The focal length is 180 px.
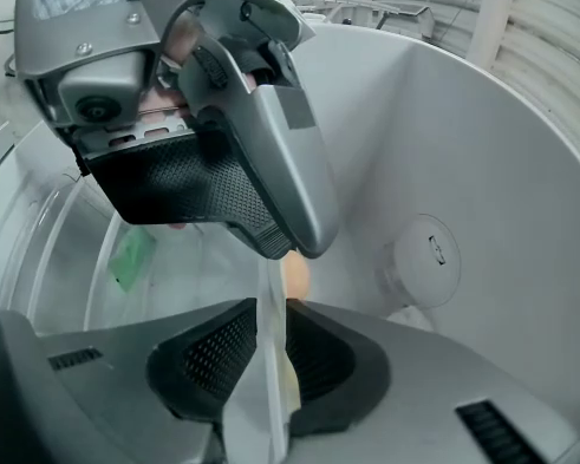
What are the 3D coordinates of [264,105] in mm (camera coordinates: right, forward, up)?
(-10, 63, 52)

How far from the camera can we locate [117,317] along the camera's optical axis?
1.022 feet

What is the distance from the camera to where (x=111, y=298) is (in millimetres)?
296

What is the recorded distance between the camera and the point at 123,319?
320 mm

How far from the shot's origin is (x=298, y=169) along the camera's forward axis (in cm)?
7.6

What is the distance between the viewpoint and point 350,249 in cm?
44.0

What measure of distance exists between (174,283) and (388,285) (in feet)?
1.591

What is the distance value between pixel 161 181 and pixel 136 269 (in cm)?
40.7

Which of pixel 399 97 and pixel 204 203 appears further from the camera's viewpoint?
pixel 399 97

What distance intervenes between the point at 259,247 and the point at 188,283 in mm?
386

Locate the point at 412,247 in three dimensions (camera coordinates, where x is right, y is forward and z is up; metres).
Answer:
(0.176, 0.235, -0.024)

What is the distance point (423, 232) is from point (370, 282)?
175mm

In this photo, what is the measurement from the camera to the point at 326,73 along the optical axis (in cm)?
17.6

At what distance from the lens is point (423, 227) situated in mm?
216

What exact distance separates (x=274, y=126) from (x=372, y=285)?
1.190 feet

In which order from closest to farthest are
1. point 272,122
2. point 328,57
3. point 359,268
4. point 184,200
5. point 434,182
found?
point 272,122 → point 184,200 → point 328,57 → point 434,182 → point 359,268

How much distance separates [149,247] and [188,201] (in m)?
0.440

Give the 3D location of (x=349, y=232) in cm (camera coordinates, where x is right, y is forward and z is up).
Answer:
(14.9, 44.6, -0.1)

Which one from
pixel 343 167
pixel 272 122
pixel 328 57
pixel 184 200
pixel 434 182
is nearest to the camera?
pixel 272 122

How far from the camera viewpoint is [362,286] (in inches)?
14.99

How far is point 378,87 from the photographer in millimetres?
195

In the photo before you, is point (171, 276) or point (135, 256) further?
point (171, 276)

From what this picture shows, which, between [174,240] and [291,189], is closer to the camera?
[291,189]
